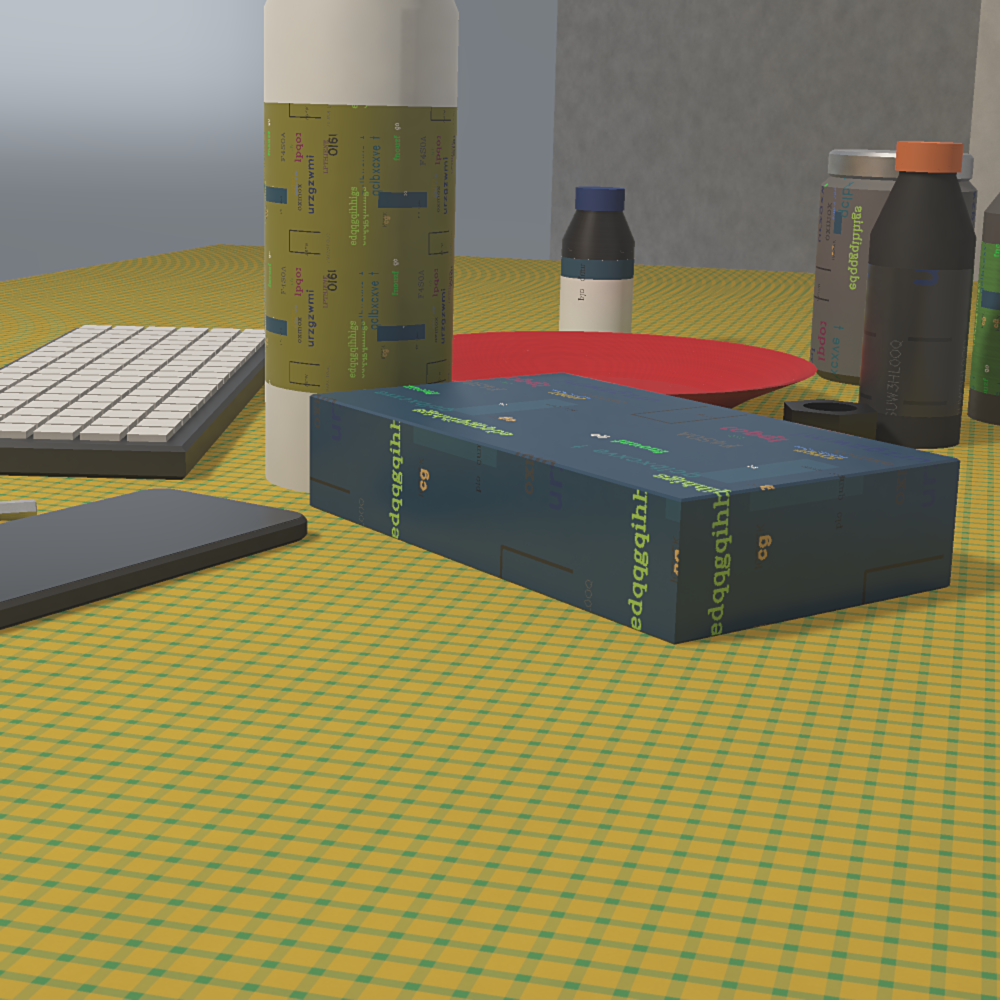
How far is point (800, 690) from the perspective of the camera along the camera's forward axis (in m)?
0.482

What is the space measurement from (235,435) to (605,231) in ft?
1.104

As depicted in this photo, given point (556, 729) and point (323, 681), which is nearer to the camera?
point (556, 729)

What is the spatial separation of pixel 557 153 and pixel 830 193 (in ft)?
18.239

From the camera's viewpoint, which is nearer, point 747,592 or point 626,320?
point 747,592

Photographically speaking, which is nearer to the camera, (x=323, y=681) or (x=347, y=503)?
(x=323, y=681)

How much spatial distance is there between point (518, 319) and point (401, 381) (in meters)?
0.589

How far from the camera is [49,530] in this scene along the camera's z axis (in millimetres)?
600

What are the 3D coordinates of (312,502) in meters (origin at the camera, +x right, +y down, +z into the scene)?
(-0.071, 0.001, 0.679)

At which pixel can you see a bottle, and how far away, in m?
[597,264], 1.069 m

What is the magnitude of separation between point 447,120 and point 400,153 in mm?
28

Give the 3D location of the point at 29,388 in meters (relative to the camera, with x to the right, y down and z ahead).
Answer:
(-0.218, -0.052, 0.829)

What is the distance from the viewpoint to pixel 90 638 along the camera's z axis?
1.677ft

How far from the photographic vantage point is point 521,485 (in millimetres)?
570

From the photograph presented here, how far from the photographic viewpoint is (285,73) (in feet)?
2.220

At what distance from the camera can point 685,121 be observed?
19.371ft

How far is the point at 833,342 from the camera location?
1014 mm

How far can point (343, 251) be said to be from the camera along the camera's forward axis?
0.680 m
